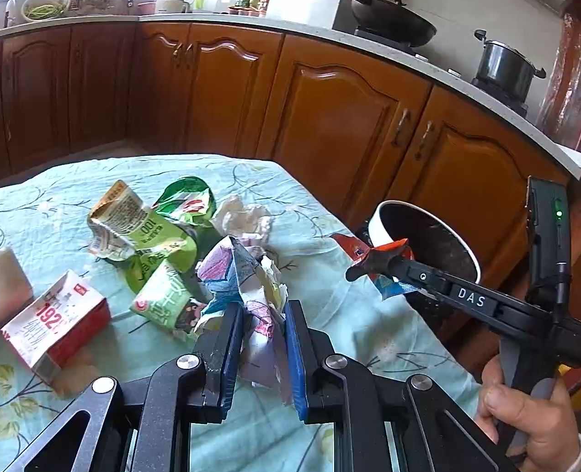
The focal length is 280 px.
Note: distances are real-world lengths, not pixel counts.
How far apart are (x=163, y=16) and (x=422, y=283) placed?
137.7 cm

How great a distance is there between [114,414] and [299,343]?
5.8 cm

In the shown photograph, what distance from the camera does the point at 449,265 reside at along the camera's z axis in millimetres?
454

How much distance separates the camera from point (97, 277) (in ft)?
0.708

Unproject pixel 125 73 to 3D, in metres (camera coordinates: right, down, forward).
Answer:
(-0.829, -0.859, 1.103)

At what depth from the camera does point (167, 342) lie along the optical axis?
19.6cm

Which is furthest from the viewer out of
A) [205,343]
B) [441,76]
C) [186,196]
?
[441,76]

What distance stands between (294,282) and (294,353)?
20.9 centimetres

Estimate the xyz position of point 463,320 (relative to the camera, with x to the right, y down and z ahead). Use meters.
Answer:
(0.580, 0.271, 0.775)

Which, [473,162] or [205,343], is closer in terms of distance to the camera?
[205,343]

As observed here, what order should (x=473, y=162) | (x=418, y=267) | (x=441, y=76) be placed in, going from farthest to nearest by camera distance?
(x=473, y=162), (x=441, y=76), (x=418, y=267)

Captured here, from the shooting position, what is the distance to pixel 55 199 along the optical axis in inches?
10.58

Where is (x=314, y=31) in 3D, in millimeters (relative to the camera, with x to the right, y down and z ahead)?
(85, -574, 643)

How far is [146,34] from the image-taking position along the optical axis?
0.973 metres

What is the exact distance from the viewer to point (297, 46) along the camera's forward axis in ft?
2.308

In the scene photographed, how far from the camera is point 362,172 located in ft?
2.561

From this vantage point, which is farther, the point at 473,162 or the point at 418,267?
the point at 473,162

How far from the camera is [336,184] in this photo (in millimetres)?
843

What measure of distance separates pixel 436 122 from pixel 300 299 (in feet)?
2.003

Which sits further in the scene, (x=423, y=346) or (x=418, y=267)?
(x=423, y=346)

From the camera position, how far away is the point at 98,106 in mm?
1084

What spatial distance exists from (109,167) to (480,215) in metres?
0.885

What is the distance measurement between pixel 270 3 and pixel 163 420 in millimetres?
1398
